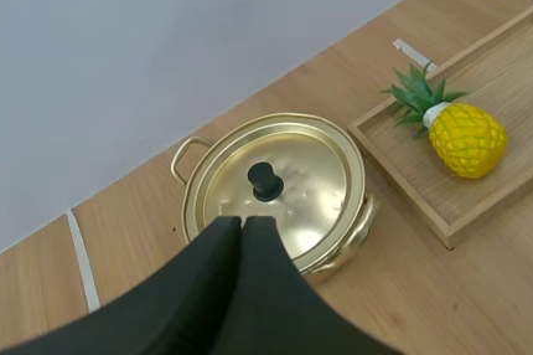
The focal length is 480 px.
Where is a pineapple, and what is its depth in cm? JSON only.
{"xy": [464, 137], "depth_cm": 41.4}
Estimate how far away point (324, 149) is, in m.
0.445
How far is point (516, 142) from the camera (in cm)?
45.9
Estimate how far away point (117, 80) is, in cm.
51.9
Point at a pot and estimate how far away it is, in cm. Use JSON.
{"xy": [277, 184], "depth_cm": 42.0}
